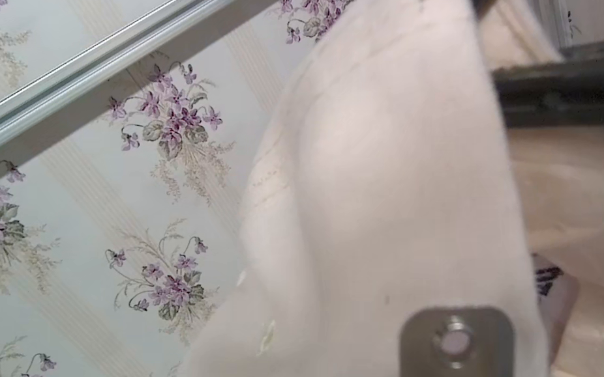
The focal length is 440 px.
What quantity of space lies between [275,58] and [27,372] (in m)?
0.456

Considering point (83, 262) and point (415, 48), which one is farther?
point (83, 262)

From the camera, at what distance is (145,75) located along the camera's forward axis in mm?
514

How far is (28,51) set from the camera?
0.468 metres

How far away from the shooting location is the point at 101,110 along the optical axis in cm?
50.7

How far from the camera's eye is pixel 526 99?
0.075m

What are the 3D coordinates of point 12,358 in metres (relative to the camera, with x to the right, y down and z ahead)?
(-0.326, 0.182, 0.536)

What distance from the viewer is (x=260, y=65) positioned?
21.94 inches

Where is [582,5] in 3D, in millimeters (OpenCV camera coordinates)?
(422, -258, 620)

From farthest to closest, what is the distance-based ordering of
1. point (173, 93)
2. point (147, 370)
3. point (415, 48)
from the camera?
point (147, 370) → point (173, 93) → point (415, 48)

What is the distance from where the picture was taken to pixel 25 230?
0.511m

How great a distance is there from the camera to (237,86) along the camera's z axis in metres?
0.554

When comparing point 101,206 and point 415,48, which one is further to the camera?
point 101,206

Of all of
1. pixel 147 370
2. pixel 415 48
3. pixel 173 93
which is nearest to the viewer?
pixel 415 48

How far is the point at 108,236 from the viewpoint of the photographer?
544 millimetres

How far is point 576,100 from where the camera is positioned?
6.9 cm

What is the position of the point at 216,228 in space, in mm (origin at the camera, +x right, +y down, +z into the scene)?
(-109, 50, 591)

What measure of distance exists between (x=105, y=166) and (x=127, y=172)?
0.023 meters

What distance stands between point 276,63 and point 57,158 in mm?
267

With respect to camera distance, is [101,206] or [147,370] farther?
[147,370]

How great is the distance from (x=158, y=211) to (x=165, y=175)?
43 mm

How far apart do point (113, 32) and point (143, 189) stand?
167 millimetres

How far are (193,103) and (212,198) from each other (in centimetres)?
11.5
